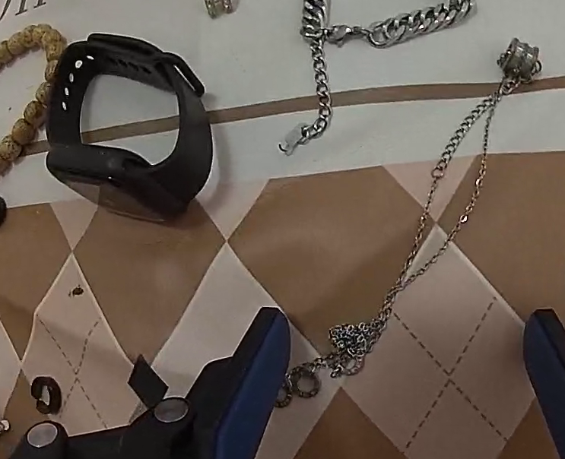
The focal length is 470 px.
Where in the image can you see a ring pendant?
(448, 198)

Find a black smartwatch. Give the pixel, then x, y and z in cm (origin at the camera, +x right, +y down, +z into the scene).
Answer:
(128,130), at (-5.5, -3.3, 15.5)

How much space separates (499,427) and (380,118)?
0.313ft

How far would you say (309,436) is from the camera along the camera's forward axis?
0.406 ft

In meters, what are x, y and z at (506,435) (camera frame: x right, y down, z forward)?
(0.058, 0.059, 0.110)

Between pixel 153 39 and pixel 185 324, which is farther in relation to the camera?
pixel 153 39

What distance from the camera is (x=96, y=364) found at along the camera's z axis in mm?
144

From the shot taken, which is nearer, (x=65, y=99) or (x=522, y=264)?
(x=522, y=264)

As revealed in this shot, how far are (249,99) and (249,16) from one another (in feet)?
0.11

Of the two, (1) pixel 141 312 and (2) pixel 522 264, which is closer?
(2) pixel 522 264

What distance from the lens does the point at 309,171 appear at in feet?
0.45

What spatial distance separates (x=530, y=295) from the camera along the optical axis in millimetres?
114

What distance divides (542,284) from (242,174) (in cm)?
9.3

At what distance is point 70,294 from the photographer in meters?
0.15

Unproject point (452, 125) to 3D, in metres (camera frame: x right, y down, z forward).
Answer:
(0.049, -0.030, 0.127)

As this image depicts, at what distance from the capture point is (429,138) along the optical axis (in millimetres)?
128

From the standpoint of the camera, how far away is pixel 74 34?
0.17m

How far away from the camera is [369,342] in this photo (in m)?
0.12

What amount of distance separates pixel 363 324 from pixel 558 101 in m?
0.09
